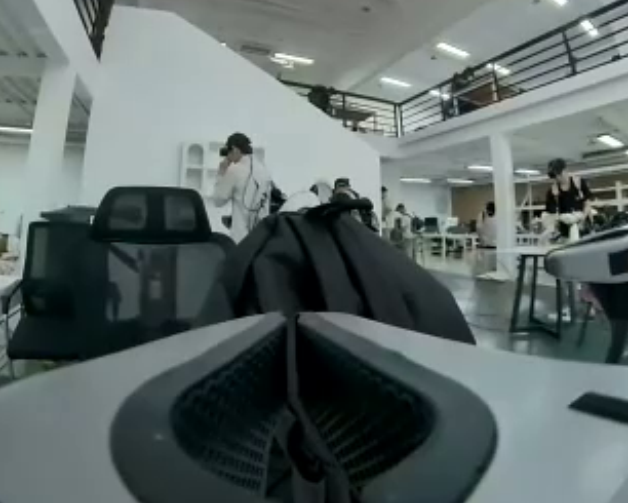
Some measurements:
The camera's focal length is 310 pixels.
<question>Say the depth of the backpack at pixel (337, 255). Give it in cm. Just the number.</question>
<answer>30</answer>
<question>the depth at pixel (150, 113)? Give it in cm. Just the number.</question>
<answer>298</answer>
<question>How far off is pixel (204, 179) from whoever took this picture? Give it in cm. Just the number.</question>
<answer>322</answer>
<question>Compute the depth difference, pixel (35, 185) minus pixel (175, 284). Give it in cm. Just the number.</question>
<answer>103</answer>
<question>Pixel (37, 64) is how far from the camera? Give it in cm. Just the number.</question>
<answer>204</answer>
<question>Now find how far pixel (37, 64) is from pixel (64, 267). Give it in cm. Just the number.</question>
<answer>251</answer>
